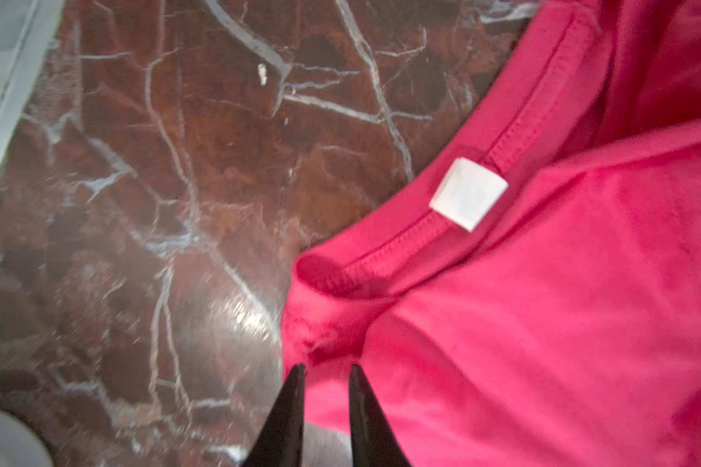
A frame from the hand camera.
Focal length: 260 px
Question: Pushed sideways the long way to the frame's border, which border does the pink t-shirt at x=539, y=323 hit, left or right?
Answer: left

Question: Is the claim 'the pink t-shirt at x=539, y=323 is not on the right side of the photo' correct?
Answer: no

